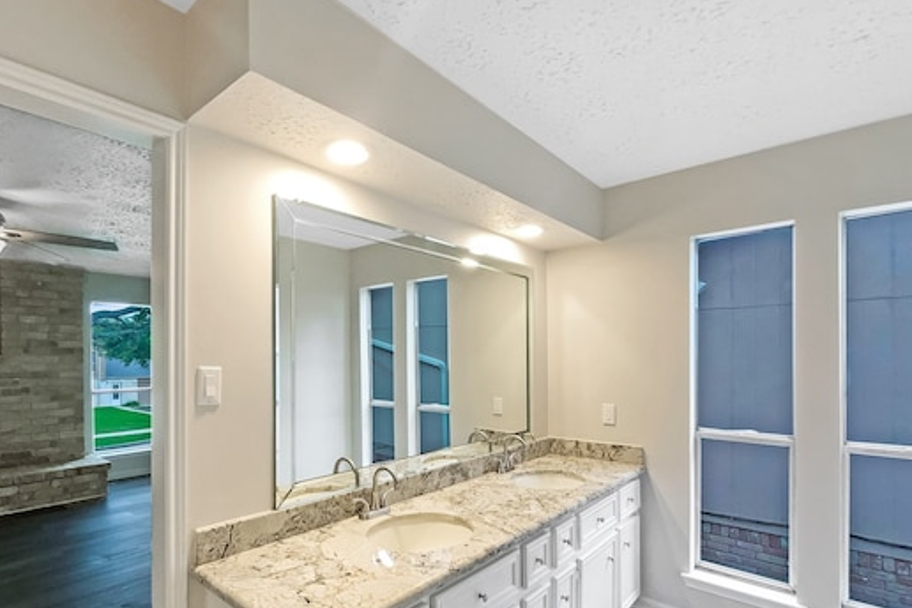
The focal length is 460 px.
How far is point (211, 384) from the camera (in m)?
1.489
